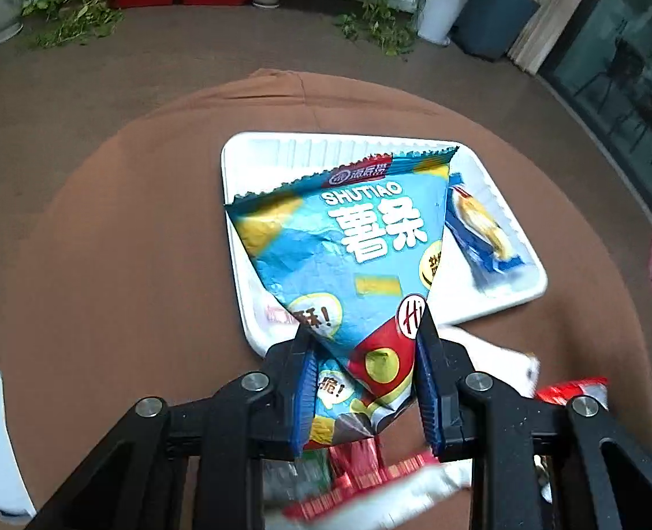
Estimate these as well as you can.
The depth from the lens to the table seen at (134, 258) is 29.2 cm.
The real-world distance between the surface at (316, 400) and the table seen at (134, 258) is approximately 26.1 cm.
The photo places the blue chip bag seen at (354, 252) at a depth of 9.9 cm.
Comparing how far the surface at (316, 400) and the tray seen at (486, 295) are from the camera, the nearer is the surface at (316, 400).
